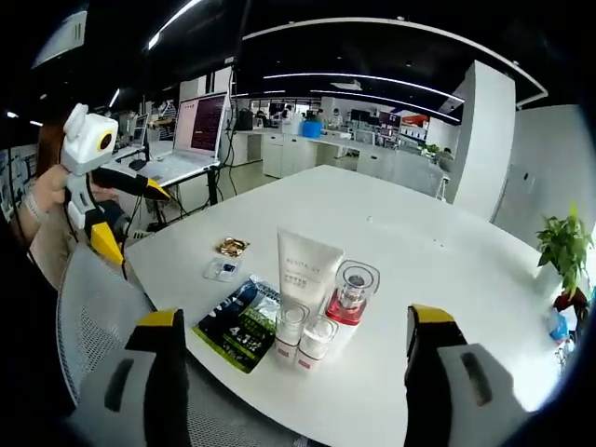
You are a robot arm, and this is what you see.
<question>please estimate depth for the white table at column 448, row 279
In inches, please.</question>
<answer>The depth is 14.4 inches.</answer>
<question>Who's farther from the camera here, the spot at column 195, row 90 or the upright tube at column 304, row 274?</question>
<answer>The spot at column 195, row 90.</answer>
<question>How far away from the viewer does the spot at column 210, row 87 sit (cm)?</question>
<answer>55.6 centimetres, roughly.</answer>
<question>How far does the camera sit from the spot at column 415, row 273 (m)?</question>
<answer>Roughly 0.389 metres.</answer>
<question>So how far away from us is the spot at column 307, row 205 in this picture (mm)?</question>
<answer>Around 654 millimetres.</answer>
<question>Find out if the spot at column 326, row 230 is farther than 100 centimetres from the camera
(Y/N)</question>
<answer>N.</answer>
